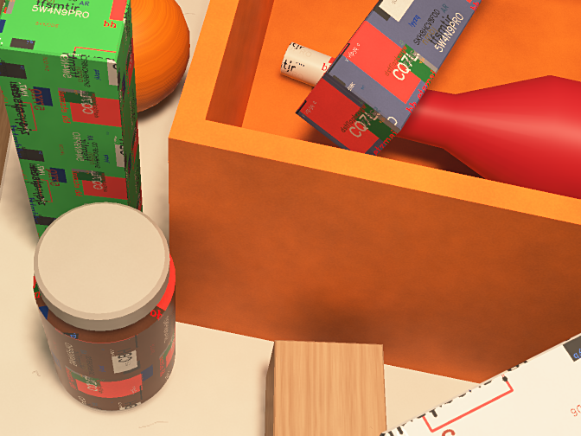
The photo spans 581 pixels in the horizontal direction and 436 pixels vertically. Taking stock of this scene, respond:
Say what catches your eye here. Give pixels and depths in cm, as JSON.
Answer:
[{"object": "bottle", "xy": [577, 143], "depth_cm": 50.6}, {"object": "jar", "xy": [107, 304], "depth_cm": 38.7}, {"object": "box", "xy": [71, 102], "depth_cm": 39.0}]

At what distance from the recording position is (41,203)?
0.462m

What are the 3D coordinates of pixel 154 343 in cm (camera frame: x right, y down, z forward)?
(-6.1, 5.6, 42.5)

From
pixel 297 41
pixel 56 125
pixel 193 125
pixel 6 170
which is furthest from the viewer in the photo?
pixel 297 41

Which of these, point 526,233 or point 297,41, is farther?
point 297,41

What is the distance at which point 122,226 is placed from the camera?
0.406 m

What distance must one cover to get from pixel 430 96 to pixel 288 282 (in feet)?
0.506

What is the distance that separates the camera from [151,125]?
0.570m

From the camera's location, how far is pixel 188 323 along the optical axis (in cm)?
50.7

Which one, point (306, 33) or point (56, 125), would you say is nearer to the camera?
point (56, 125)

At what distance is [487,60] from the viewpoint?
2.036 feet

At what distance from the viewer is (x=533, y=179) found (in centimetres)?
51.7

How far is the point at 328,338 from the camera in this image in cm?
49.2

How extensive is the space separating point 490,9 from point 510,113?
0.511 feet

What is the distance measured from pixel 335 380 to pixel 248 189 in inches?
4.46

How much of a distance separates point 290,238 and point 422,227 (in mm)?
60

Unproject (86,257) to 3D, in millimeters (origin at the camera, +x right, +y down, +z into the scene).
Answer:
(-85, 16, 396)

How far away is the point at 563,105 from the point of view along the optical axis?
509 mm
